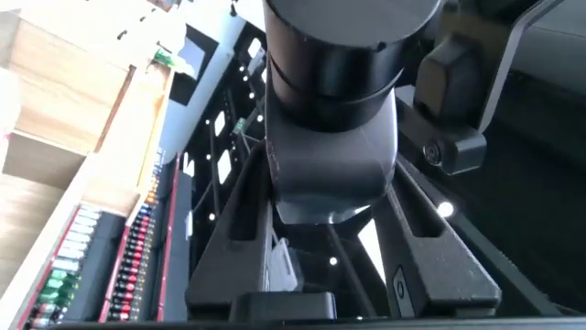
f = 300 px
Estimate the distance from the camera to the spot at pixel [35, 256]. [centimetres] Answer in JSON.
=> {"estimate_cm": 58.8}
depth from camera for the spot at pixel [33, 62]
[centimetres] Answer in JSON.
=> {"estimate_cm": 77.9}
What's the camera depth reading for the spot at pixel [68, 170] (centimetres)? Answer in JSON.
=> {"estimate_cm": 92.0}
